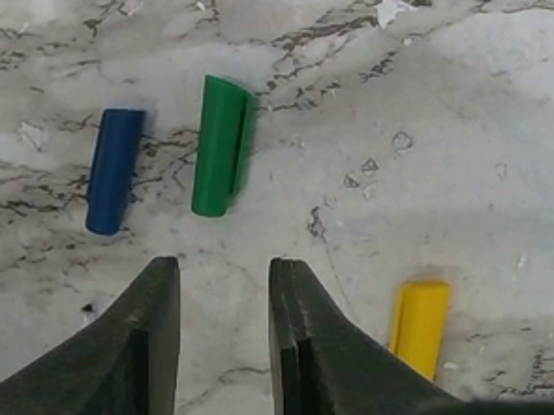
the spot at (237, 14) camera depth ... 21.8 cm.
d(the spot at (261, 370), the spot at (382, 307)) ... 4.5 cm.
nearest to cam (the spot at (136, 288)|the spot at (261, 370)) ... The spot at (136, 288).
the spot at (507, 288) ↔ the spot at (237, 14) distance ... 11.2 cm.
